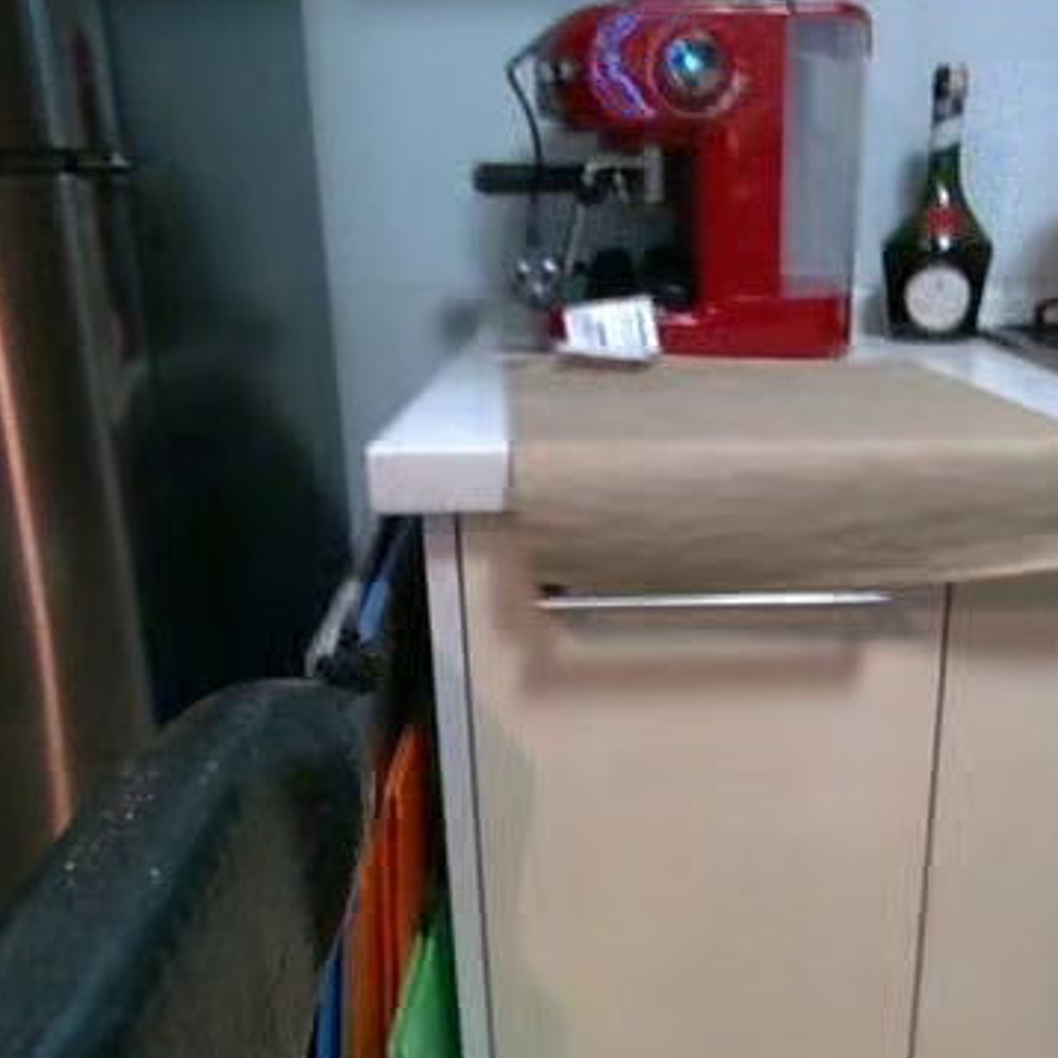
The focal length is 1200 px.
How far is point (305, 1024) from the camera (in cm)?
9.0
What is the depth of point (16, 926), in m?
0.06
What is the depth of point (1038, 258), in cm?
119.7
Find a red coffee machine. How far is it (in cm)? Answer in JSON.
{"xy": [719, 101], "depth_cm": 91.0}
